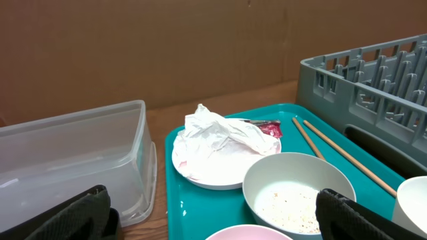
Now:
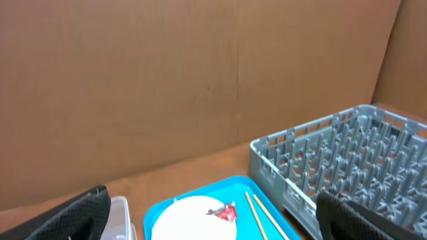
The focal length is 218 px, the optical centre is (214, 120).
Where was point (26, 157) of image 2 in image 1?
[52, 72]
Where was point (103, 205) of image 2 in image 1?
on the gripper
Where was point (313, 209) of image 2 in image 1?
[406, 106]
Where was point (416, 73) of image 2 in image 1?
out of view
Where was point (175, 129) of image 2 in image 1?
[209, 52]
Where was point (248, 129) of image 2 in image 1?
[296, 63]
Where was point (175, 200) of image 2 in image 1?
hidden
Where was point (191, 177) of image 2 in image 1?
[225, 108]
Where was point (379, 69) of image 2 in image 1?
out of view
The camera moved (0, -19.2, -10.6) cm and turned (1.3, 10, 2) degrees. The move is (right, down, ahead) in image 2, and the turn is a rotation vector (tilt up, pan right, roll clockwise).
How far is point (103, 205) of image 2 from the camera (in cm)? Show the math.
Match in image 1: it moves with the camera, so can't triangulate
Depth ≈ 9.1 cm
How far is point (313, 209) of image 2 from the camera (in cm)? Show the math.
Match in image 1: (406, 106)
Lens distortion: small
Without the rotation = (406, 106) rotated by (-1.3, -10, -2) degrees = (346, 107)
Shift in y = 107 − 209 = -102 px
Pixels from centre = 107 − 120 = -13 px
Depth = (focal length × move down − pixels from centre × move ahead) ÷ shift = (218 × (-19.2) − (-13) × (-10.6)) ÷ (-102) = (-4185.6 − 137.8) ÷ (-102) = -4323.4 ÷ (-102) = 42.4 cm
